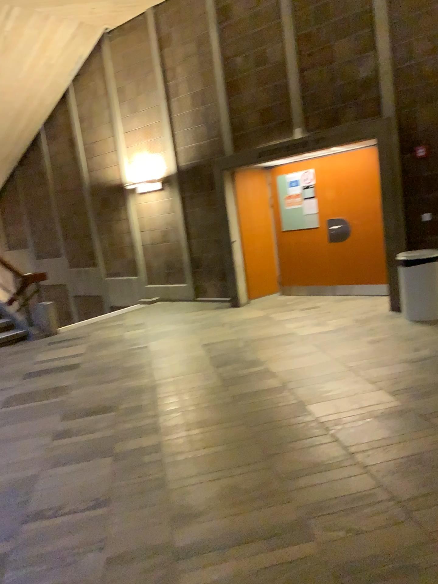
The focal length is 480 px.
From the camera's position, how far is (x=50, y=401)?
4.25 m

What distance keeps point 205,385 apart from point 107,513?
5.82 feet

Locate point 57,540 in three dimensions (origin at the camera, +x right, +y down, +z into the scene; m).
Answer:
(-0.77, 1.22, 2.31)

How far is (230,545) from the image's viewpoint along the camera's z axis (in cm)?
213

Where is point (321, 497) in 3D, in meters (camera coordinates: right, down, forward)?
(0.51, 1.05, 2.39)

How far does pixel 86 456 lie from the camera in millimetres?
3154

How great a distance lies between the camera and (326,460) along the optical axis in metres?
2.73

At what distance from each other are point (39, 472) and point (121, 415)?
84 centimetres

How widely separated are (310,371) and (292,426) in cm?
106

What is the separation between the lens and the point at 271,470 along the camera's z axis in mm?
2703

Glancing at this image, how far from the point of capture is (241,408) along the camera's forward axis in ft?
11.8

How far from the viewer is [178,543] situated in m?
2.19

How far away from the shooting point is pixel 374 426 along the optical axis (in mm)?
3057

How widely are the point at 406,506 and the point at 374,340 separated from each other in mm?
2762

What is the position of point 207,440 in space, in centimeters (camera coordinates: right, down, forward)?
(-7, 101, 316)

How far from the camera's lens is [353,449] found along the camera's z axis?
2811 millimetres
